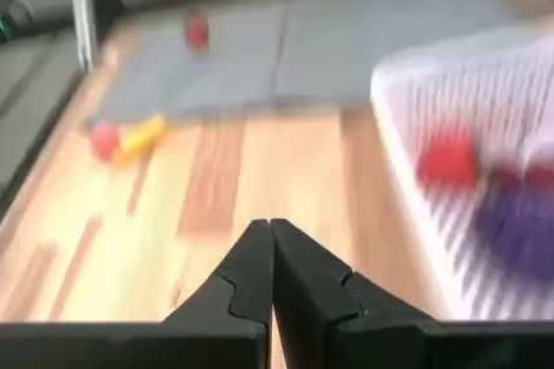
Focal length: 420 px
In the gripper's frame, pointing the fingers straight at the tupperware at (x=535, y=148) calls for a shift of 20.7 centimeters to the right and 3.7 centimeters down.
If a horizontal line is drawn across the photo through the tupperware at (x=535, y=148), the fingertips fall below it.
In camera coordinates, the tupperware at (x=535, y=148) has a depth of 29.2 centimeters.
